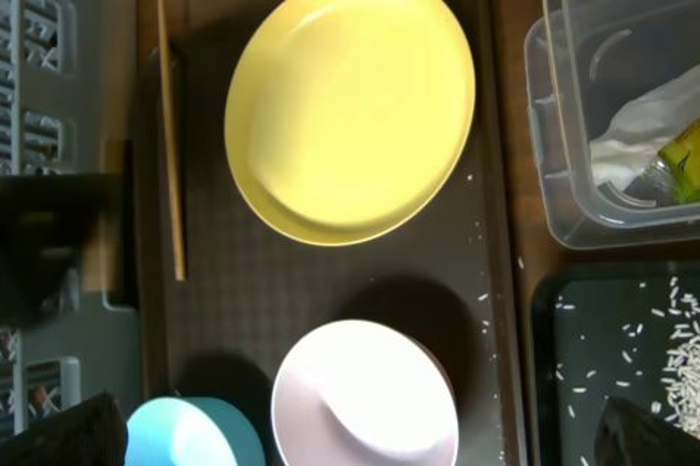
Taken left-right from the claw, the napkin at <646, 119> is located 15 cm right.
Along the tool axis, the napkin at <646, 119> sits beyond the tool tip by 18 cm.
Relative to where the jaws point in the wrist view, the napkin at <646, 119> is 4 cm up.
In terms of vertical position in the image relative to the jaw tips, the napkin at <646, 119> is further up.
